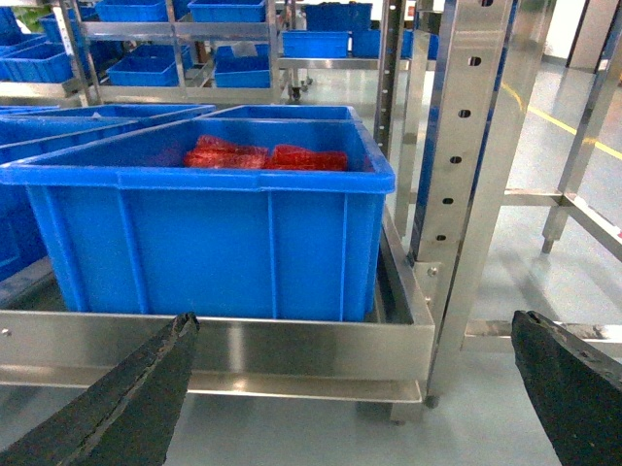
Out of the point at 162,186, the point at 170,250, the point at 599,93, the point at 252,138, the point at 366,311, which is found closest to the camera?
the point at 162,186

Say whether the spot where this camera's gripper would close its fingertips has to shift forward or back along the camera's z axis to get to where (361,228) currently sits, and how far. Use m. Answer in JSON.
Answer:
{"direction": "forward", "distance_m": 0.250}

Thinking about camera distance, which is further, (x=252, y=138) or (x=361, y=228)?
(x=252, y=138)

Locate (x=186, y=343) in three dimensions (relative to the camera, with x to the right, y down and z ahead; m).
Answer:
(-0.030, 0.024, 0.091)

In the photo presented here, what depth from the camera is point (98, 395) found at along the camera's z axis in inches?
2.74

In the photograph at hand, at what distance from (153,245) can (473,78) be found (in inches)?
13.93

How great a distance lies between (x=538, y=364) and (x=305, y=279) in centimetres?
29.4

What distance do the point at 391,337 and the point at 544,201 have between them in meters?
0.950

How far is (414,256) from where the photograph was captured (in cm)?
51.7

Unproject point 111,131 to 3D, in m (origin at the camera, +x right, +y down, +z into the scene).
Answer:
(-0.365, -0.196, 0.690)

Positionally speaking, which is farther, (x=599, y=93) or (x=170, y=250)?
(x=599, y=93)

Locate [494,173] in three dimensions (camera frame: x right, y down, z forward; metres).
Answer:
(0.213, -0.082, 0.466)

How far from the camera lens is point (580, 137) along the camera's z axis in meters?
1.026

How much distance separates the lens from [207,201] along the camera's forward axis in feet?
1.118

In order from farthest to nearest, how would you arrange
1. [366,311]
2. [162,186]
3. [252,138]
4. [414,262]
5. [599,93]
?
[599,93], [252,138], [414,262], [366,311], [162,186]

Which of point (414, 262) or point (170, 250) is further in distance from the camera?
point (414, 262)

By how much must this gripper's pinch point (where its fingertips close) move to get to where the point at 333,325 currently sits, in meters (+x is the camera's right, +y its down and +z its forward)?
(0.008, 0.060, 0.280)

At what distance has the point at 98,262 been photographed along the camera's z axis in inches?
14.83

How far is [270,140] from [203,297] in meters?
0.470

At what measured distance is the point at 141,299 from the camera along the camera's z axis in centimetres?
38.4

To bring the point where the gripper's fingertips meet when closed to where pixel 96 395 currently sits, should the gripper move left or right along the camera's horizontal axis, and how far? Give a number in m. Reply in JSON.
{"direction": "left", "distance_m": 0.048}

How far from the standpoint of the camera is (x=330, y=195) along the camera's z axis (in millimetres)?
337

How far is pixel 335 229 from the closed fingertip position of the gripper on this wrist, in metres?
0.253

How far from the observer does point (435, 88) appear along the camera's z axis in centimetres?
43.5

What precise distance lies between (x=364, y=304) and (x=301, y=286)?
0.241ft

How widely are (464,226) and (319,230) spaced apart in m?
0.247

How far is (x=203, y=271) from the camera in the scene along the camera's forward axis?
375 mm
